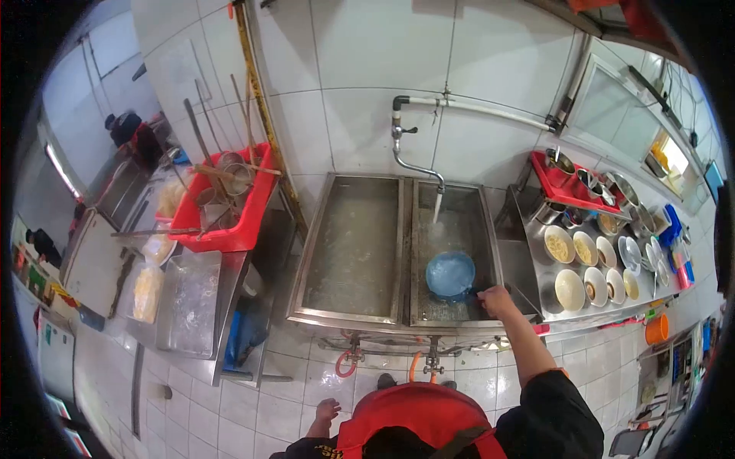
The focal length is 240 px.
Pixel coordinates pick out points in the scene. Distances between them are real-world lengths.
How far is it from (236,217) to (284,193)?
426 millimetres

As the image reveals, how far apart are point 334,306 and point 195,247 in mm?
496

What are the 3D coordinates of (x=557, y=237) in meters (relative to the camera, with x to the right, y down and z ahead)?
(0.693, -0.004, 0.684)

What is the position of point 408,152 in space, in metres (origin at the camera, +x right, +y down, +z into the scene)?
(0.134, -0.325, 0.840)

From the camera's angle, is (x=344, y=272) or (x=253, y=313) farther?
(x=253, y=313)

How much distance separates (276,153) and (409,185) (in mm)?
541

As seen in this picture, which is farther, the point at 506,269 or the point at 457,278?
the point at 506,269

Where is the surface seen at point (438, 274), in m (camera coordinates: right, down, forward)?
(0.214, 0.117, 0.740)

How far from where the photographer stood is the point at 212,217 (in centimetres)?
64.6

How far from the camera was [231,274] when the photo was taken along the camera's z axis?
2.115ft

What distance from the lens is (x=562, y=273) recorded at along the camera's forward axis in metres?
0.588

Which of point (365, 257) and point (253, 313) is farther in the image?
point (253, 313)

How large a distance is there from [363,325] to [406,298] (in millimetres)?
146

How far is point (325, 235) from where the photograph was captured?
79.7 centimetres

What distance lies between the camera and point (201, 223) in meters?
0.674

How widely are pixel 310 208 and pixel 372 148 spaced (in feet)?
1.617

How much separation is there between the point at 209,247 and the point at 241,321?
1.418 feet

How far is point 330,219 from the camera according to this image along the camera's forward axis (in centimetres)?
82.7

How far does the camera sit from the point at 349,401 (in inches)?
43.86

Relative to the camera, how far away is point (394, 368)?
4.040 ft

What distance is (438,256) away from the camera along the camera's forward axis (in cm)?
77.3
